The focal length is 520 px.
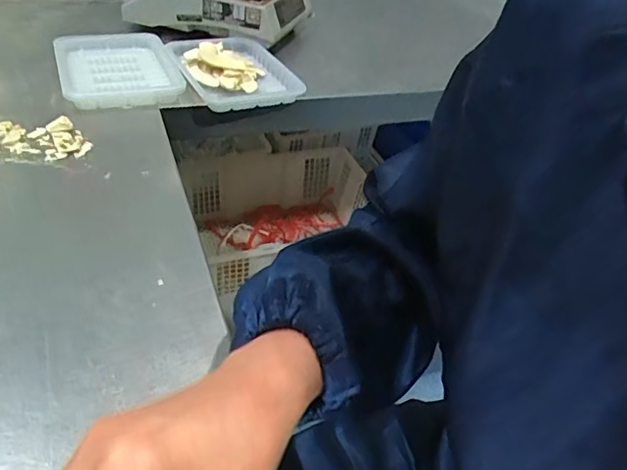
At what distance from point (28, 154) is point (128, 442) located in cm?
38.0

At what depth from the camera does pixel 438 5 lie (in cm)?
116.2

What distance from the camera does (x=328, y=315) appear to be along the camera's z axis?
0.880 ft

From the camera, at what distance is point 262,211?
1391mm

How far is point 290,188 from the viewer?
1.401 meters

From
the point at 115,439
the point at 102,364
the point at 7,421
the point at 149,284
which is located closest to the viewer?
the point at 115,439

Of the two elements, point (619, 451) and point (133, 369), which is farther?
point (133, 369)

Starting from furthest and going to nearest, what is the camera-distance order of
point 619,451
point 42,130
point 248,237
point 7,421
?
point 248,237 > point 42,130 > point 7,421 > point 619,451

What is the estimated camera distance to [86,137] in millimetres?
515

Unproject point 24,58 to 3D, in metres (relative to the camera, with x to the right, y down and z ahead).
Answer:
(-0.369, -0.225, 0.635)

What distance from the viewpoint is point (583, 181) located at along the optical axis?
0.637 ft

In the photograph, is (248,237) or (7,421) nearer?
(7,421)

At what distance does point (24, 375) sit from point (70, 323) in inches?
1.76

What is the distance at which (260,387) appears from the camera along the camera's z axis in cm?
23.5

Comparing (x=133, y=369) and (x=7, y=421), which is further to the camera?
(x=133, y=369)

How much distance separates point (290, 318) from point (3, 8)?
726 mm

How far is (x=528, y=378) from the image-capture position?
207 mm

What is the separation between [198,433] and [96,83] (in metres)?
0.509

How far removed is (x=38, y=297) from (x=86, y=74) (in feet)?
1.143

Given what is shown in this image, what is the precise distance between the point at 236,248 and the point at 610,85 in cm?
114.8

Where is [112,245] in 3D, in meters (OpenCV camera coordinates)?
(-0.166, 0.009, 0.417)

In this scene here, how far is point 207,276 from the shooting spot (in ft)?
1.308

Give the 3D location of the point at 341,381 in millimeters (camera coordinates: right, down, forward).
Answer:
(14, 76, 270)
